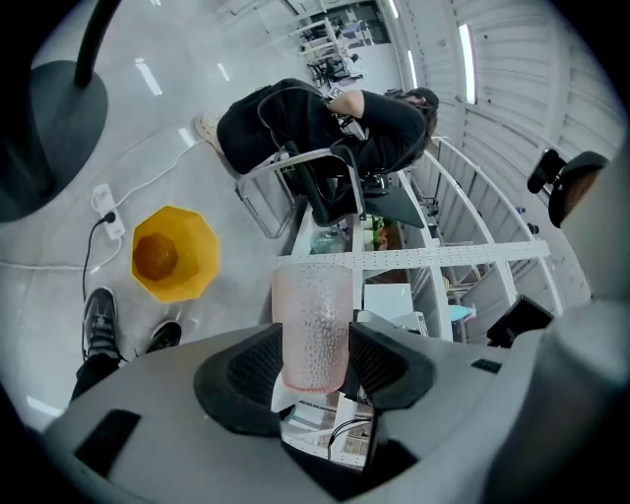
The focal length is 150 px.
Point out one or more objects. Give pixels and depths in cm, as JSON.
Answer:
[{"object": "cup", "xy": [311, 329], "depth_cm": 9.3}, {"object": "seated person", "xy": [316, 124], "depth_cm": 48.8}]

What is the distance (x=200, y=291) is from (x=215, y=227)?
16.57 inches

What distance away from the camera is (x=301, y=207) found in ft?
4.823

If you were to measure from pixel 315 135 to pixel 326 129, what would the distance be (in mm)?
54

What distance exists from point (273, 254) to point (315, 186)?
0.577 m

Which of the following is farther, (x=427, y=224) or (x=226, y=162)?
(x=427, y=224)

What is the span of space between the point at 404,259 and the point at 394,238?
79.6 cm

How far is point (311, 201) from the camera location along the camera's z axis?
729mm

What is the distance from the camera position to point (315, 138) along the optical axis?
0.510 m

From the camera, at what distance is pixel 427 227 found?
2.567 ft

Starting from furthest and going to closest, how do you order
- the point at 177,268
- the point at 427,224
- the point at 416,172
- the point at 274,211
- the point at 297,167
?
the point at 416,172
the point at 274,211
the point at 427,224
the point at 297,167
the point at 177,268

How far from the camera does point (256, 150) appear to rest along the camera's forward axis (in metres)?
0.578

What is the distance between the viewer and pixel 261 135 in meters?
0.537

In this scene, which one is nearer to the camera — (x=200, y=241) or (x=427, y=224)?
(x=200, y=241)

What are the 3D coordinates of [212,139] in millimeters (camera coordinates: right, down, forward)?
(-503, -539, 536)

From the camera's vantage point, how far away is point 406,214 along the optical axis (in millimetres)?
738

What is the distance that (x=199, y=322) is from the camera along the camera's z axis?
1.674 feet

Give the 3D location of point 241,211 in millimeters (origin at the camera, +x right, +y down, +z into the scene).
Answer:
(-422, -223, 783)
